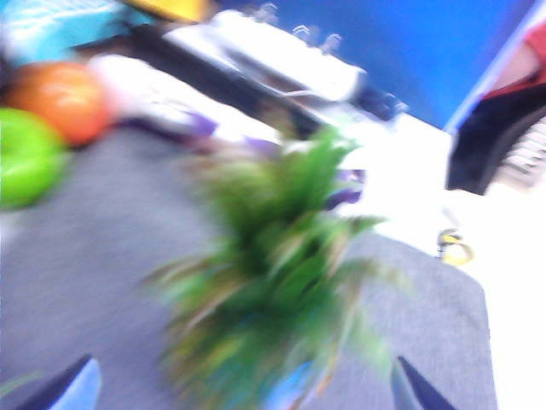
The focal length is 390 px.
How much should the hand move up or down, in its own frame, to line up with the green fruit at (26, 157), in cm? 3.3 centimeters down
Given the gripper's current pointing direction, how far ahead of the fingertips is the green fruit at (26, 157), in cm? roughly 21.4 centimeters
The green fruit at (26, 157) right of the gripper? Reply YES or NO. NO
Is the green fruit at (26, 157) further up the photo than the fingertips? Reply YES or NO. YES
